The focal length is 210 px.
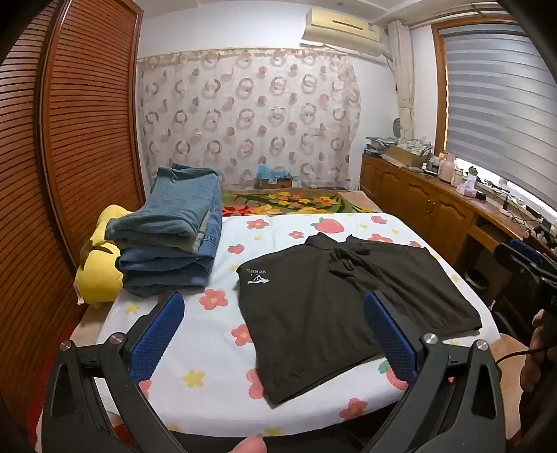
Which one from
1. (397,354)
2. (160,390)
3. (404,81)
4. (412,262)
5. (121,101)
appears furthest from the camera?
(404,81)

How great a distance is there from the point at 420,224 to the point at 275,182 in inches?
53.95

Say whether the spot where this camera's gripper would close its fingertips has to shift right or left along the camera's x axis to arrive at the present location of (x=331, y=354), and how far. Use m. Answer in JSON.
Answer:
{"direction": "right", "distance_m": 0.072}

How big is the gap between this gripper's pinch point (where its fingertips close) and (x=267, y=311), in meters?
0.185

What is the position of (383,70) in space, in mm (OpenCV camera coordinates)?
(1280, -1919, 1725)

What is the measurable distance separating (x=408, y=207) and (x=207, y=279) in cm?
181.5

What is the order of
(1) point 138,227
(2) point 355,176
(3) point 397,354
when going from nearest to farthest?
(3) point 397,354
(1) point 138,227
(2) point 355,176

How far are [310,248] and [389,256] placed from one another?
0.178 metres

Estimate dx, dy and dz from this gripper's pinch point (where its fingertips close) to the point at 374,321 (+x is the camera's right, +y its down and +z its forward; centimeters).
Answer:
(4.7, 0.5, -4.4)

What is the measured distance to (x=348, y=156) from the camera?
2.185m

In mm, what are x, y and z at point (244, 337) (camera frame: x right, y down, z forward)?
(-38, 137, 264)

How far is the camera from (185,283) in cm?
31.9

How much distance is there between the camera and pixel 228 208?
1.357 metres

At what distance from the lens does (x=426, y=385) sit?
0.039 m

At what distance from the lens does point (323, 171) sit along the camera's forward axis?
224.8 cm

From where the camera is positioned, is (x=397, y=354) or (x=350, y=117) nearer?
(x=397, y=354)

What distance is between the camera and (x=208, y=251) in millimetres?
334

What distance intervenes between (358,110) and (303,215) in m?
2.068

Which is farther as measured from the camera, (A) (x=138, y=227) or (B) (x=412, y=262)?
(B) (x=412, y=262)

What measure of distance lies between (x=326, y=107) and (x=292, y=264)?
2115mm

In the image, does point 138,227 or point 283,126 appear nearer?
point 138,227

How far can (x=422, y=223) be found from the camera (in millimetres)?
1438

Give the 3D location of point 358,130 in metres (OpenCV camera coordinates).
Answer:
(0.943, -1.169, 2.079)

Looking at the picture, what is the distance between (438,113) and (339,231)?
6.633ft

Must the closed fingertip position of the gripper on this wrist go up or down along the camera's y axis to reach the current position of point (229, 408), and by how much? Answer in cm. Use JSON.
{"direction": "down", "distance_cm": 15.3}

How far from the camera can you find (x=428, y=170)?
1505 millimetres

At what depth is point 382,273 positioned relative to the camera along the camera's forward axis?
14.25 inches
